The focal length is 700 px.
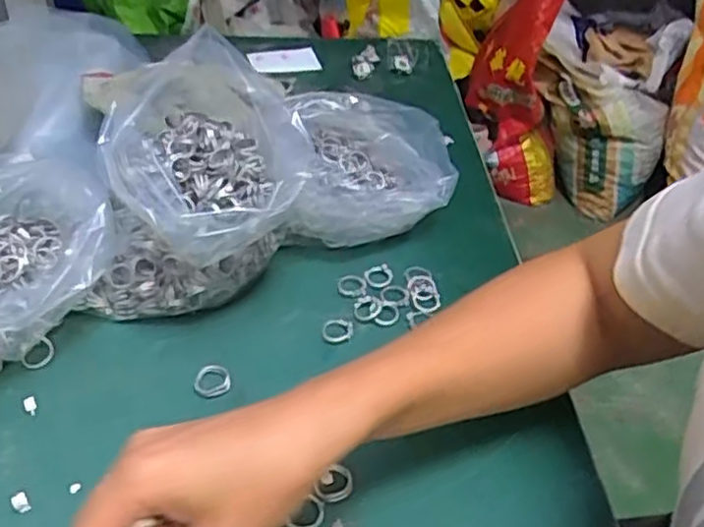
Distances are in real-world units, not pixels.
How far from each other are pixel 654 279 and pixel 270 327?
0.253 metres

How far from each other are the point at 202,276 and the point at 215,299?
27mm

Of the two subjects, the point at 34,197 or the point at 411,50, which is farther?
the point at 411,50

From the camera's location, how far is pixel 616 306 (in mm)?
392

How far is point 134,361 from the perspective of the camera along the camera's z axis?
45.7cm

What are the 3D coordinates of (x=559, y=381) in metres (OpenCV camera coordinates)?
(0.119, 0.068, 0.401)

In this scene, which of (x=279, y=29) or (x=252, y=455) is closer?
(x=252, y=455)

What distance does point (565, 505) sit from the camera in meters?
0.393

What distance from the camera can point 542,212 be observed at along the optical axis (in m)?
2.020

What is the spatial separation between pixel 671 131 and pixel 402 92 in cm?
131.4

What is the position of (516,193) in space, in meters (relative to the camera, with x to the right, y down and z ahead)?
(0.447, -0.191, 1.903)

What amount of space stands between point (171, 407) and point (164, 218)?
117 mm

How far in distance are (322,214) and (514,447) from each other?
0.737 feet

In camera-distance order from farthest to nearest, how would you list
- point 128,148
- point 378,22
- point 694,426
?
point 378,22 → point 128,148 → point 694,426

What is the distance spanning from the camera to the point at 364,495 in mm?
384

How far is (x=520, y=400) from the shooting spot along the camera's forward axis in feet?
1.283

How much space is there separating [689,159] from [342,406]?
171.1 cm

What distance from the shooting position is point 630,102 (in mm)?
1803

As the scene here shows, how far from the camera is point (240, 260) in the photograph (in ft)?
1.538

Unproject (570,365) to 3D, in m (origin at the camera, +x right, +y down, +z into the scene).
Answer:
(0.122, 0.057, 0.393)

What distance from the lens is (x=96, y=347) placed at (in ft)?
1.516

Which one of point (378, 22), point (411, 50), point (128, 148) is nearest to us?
point (128, 148)

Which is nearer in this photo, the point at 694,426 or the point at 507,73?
the point at 694,426
